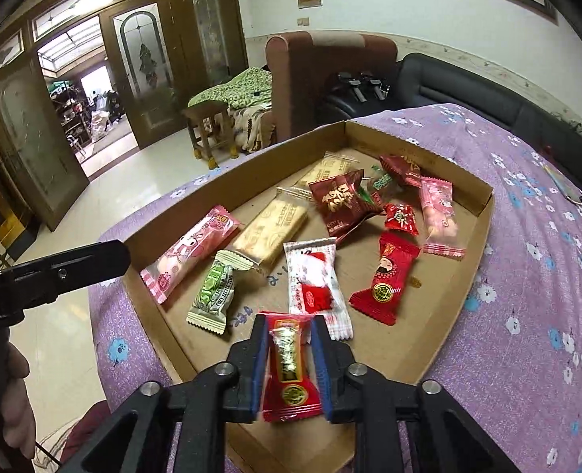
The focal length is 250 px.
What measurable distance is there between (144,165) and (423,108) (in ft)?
8.131

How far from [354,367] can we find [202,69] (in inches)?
131.02

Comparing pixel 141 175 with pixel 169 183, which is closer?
pixel 169 183

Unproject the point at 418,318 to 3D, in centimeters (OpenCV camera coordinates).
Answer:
(9.0, 5.6, 14.9)

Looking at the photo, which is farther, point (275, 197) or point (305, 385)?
point (275, 197)

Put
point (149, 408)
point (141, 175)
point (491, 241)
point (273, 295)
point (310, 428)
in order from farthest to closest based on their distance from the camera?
1. point (141, 175)
2. point (491, 241)
3. point (273, 295)
4. point (310, 428)
5. point (149, 408)

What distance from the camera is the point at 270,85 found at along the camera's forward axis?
1.914m

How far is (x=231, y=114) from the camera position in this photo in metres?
1.677

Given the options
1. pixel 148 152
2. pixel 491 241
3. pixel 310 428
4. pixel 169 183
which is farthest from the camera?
pixel 148 152

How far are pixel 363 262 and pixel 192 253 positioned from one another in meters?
0.131

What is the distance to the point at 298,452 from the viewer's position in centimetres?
9.7

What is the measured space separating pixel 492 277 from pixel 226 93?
2326 mm

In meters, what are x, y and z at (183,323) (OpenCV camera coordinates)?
(-0.077, 0.061, 0.156)

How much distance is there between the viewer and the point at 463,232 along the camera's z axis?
7.93 inches

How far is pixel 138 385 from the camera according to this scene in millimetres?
118

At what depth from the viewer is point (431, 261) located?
0.180 m

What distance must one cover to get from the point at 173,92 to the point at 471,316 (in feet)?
10.617

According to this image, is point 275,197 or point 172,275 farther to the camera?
point 275,197

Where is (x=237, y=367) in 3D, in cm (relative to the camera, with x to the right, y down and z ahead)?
(-1.9, 4.7, 7.7)

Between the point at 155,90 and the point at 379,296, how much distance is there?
3.123 m

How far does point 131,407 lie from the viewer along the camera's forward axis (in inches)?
1.92

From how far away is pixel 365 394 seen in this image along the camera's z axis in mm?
62

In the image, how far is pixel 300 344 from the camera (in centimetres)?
12.3
